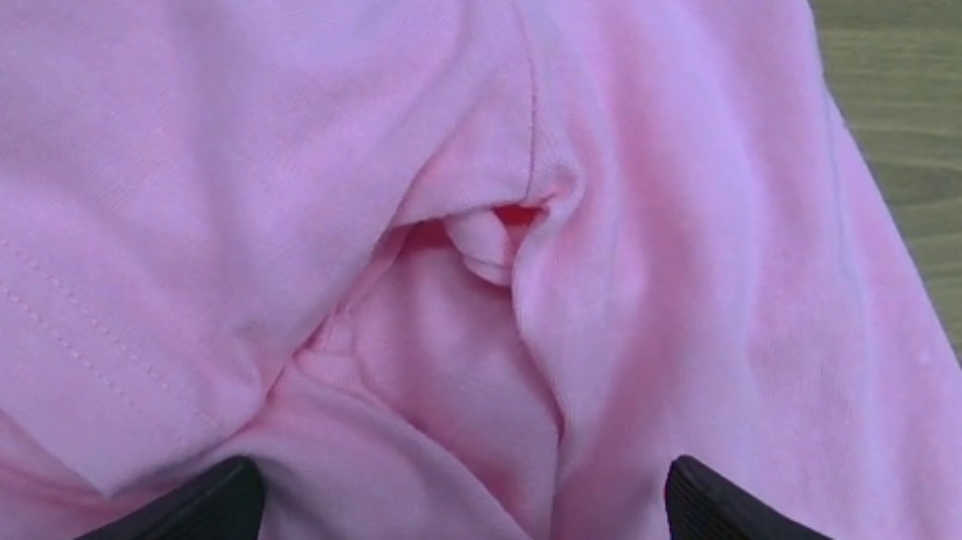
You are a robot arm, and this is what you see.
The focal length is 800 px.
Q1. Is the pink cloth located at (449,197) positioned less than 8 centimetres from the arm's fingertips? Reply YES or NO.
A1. YES

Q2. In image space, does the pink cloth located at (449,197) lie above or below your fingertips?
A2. above

